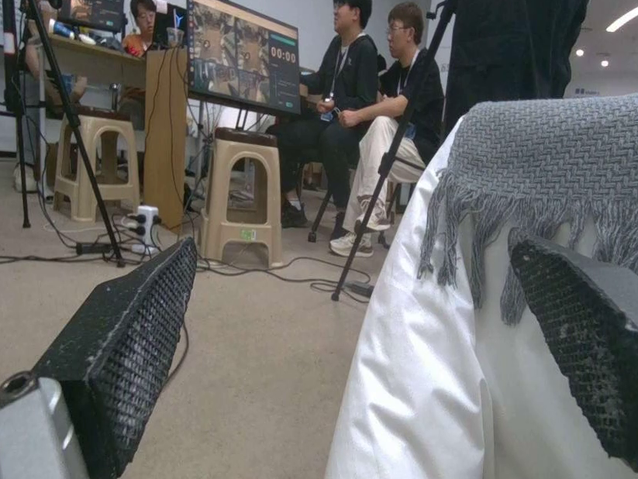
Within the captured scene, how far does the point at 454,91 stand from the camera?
3.511 ft

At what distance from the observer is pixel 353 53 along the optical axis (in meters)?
2.322

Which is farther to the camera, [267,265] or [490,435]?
[267,265]

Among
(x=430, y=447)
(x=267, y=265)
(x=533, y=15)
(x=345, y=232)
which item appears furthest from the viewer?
(x=345, y=232)

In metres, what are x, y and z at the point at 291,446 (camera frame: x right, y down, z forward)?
(-0.061, 0.341, 0.824)

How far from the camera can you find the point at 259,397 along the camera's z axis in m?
0.946

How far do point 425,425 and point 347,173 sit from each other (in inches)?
79.93

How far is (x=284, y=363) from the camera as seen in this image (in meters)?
1.106

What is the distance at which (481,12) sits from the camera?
1012 millimetres

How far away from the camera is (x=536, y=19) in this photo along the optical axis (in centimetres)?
97.3

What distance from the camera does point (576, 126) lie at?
1.122ft

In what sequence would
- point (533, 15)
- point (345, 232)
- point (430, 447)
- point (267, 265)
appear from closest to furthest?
point (430, 447)
point (533, 15)
point (267, 265)
point (345, 232)

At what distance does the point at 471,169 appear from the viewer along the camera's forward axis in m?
0.403

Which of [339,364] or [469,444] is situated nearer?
[469,444]

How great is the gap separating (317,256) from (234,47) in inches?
36.22

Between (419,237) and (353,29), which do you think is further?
(353,29)

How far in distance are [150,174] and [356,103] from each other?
126.9 cm

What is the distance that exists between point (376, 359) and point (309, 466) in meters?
0.488

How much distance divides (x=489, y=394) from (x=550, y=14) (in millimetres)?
909

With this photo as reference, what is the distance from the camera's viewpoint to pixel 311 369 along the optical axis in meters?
1.098

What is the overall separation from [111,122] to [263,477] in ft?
6.066

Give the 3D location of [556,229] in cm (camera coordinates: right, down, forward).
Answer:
(22.0, -0.7, 34.3)

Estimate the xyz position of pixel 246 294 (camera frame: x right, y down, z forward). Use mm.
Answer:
(-289, 163, 1492)
